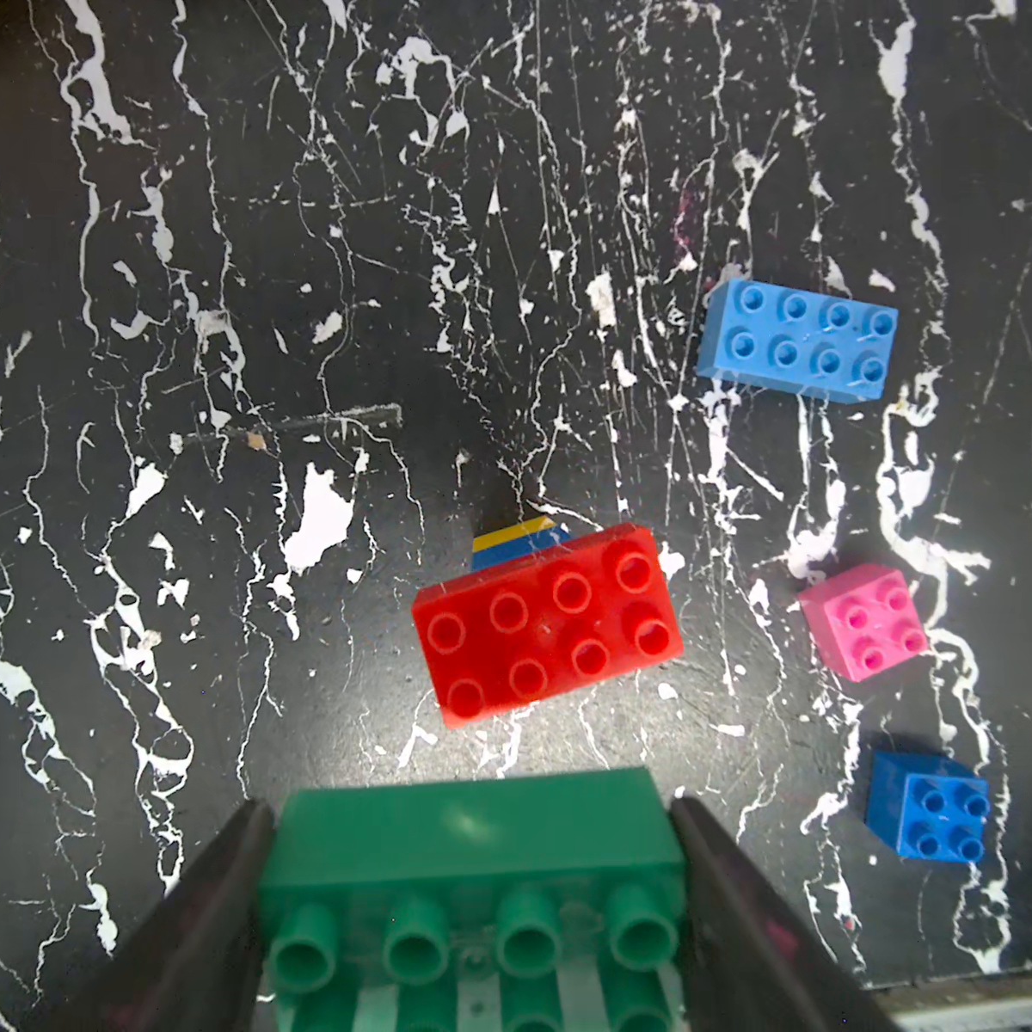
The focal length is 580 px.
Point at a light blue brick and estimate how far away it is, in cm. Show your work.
Pixel: (797, 341)
Edge pixels: (705, 324), (889, 359)
Size in pixels = sqrt((889 - 705)^2 + (359 - 324)^2) = 187 px
Actual size: about 6.8 cm
Distance from the camera = focal length * actual size / size in pixels = 580 * 6.8 / 187 = 21.1 cm
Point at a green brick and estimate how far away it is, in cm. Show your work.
Pixel: (425, 887)
Edge pixels: (262, 922), (683, 894)
Size in pixels = sqrt((683 - 262)^2 + (922 - 894)^2) = 422 px
Actual size: about 6.1 cm
Distance from the camera = focal length * actual size / size in pixels = 580 * 6.1 / 422 = 8.4 cm
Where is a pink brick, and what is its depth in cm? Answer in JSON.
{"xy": [861, 607], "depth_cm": 21.6}
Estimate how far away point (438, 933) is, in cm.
8.0
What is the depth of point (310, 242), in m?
0.233
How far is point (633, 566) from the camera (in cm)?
14.4
